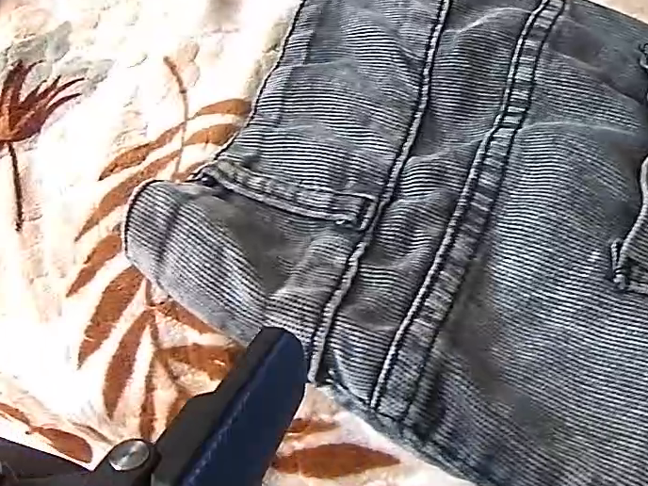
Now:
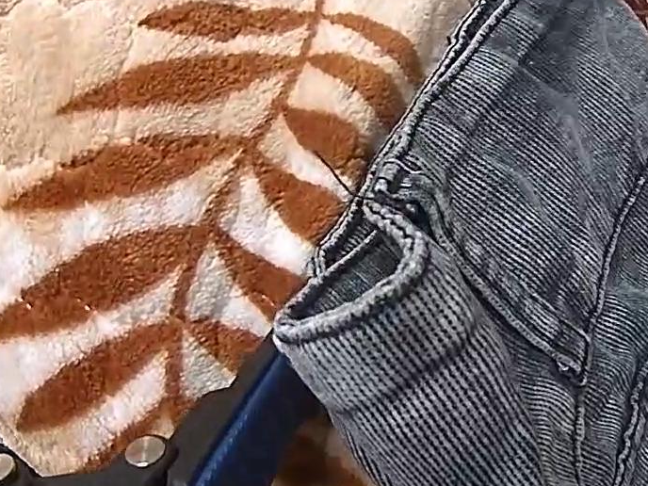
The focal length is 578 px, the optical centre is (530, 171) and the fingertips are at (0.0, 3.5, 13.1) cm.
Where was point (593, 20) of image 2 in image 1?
[346, 1]
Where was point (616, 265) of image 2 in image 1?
[427, 138]
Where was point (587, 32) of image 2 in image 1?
[344, 11]
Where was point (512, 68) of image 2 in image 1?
[292, 69]
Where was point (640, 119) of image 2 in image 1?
[408, 32]
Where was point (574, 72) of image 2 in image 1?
[342, 41]
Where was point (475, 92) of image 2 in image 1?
[272, 98]
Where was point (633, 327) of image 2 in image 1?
[448, 173]
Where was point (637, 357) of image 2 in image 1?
[449, 193]
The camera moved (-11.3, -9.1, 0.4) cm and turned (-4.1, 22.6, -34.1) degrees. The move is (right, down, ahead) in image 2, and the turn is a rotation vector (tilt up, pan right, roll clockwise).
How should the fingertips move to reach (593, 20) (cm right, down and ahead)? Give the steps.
In image 1: (346, 1)
Lens distortion: large, but it mostly cancels out here
Corrected for the turn = (346, 1) rotated by (4.1, -22.6, 34.1) degrees = (234, -248)
Disparity in x = 234 - 593 = -359 px
Pixels from centre = 234 - 530 = -296 px
Depth = (focal length · move right - pixels from centre · move ahead) / disparity = (578 · (-11.3) - (-296) · 0.4) / (-359) = (-6531.4 - (-118.4)) / (-359) = -6413 / (-359) = 17.9 cm
Right of the camera = (x - centre x) · depth / focal length = (593 - 530) · 17.9 / 578 = 2.0 cm
Down from the camera = (y - centre y) · depth / focal length = (20 - 171) · 17.9 / 578 = -4.7 cm
From the fingertips = (right, down, depth) - fingertips = (2.0, -4.7, 17.9) - (0.0, 3.5, 13.1) = (2.0, -8.2, 4.8) cm
Between the fingers? no
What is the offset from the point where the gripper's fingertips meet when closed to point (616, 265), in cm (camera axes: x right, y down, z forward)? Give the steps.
In image 1: (427, 138)
Lens distortion: small
Corrected for the turn = (427, 138) rotated by (4.1, -22.6, 34.1) degrees = (231, -45)
Disparity in x = 231 - 616 = -385 px
Pixels from centre = 231 - 530 = -299 px
Depth = (focal length · move right - pixels from centre · move ahead) / disparity = (578 · (-11.3) - (-299) · 0.4) / (-385) = (-6531.4 - (-119.6)) / (-385) = -6411.8 / (-385) = 16.7 cm
Right of the camera = (x - centre x) · depth / focal length = (616 - 530) · 16.7 / 578 = 2.5 cm
Down from the camera = (y - centre y) · depth / focal length = (265 - 171) · 16.7 / 578 = 2.7 cm
From the fingertips = (right, down, depth) - fingertips = (2.5, 2.7, 16.7) - (0.0, 3.5, 13.1) = (2.5, -0.8, 3.6) cm
Between the fingers? no
